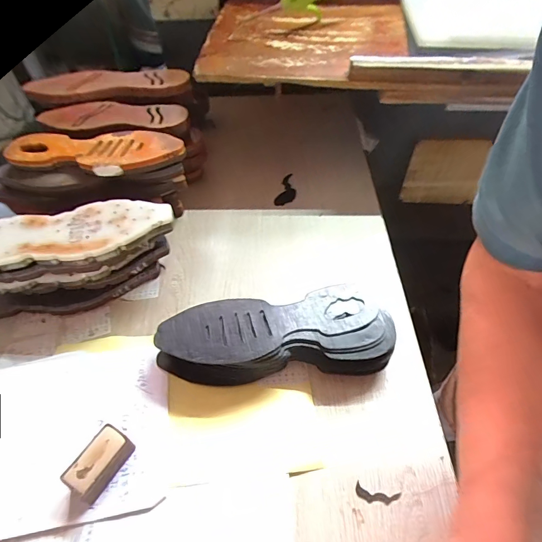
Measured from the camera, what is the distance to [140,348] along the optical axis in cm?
50.5

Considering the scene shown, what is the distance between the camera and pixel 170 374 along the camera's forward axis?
0.480 meters

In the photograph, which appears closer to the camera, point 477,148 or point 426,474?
point 426,474

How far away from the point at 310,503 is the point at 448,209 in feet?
3.973

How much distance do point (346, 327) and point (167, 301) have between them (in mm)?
282

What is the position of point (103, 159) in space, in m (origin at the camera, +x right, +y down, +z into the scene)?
(-0.267, -0.179, 0.578)

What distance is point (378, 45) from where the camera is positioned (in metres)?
0.684

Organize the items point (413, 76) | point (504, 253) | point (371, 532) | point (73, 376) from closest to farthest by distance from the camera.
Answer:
point (504, 253), point (371, 532), point (73, 376), point (413, 76)

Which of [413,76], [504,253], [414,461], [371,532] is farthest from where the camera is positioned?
[413,76]

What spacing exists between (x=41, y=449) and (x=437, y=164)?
122.7 cm

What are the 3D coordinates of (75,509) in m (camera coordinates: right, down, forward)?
(-0.208, 0.254, 0.384)

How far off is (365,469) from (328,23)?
2.713ft

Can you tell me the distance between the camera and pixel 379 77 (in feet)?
1.970

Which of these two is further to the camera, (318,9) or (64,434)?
(318,9)

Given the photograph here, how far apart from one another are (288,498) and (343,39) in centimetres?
76.9

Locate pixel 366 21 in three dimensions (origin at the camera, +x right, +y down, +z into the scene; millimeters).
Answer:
(196, -514, 745)

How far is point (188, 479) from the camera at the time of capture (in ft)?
1.315

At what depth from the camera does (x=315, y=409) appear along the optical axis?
0.448 metres

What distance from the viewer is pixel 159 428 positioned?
438 millimetres

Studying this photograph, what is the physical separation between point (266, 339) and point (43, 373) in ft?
1.013

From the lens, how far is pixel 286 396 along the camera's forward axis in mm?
453

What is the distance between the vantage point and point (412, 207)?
4.342ft

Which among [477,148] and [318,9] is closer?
[318,9]
